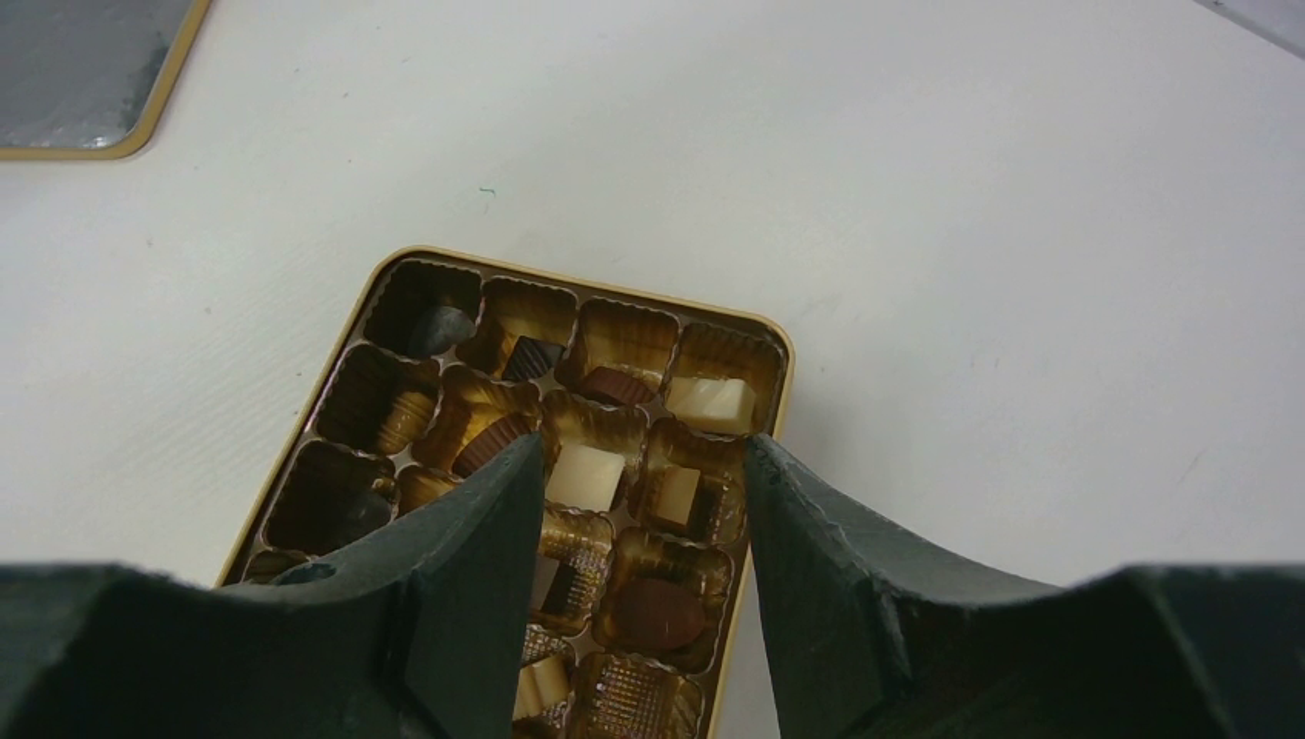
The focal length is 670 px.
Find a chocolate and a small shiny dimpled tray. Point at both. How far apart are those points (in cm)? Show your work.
Chocolate: pixel (659, 615), depth: about 24.5 cm
Small shiny dimpled tray: pixel (491, 350), depth: about 28.8 cm
Difference across the image: about 12.3 cm
Depth difference = 28.8 - 24.5 = 4.3 cm
Total distance = sqrt(difference across the image^2 + depth difference^2) = sqrt(12.3^2 + 4.3^2) = 13.0 cm
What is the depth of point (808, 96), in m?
0.378
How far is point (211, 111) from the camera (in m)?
0.406
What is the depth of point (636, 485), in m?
0.257
